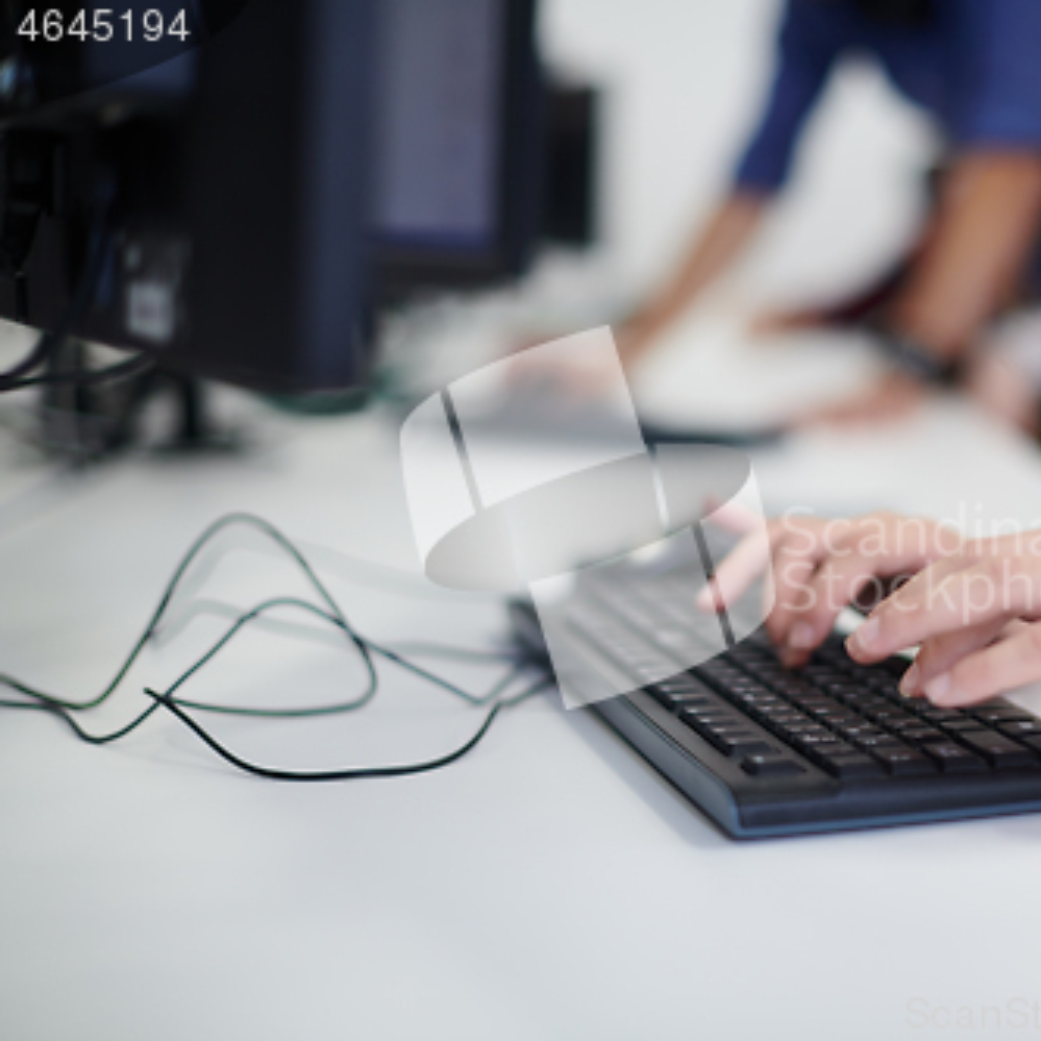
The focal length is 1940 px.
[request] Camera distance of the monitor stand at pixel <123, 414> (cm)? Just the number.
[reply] 149.0
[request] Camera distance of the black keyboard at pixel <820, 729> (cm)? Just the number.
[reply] 80.6
